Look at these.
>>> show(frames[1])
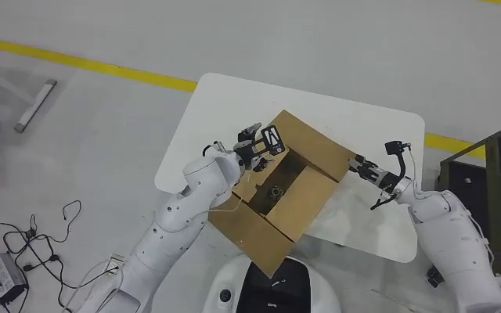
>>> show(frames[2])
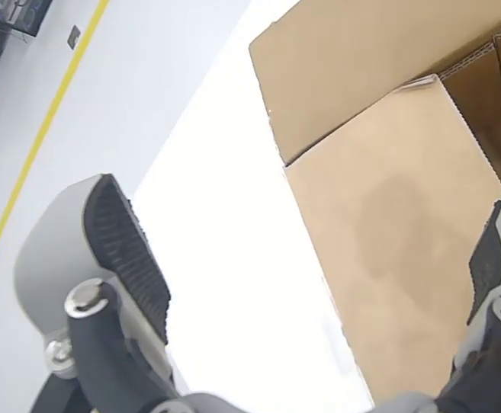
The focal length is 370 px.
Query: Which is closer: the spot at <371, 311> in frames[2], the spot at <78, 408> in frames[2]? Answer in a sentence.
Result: The spot at <78, 408> in frames[2] is nearer.
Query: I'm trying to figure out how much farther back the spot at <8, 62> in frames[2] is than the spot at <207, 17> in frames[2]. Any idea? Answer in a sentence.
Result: The spot at <8, 62> in frames[2] sits 135cm further back.
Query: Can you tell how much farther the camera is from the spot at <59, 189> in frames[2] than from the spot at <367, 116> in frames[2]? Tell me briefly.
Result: Roughly 199cm farther from the camera.
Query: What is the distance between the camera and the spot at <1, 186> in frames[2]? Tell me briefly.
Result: About 275cm from the camera.
